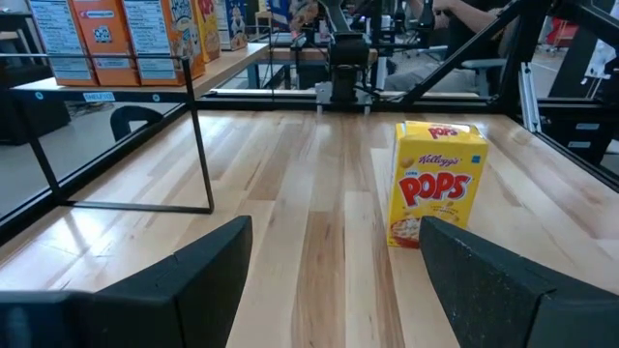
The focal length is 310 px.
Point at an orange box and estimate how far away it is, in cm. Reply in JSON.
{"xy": [162, 20], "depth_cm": 29.4}
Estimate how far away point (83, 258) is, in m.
0.315
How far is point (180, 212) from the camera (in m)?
0.385
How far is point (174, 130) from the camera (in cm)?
63.2
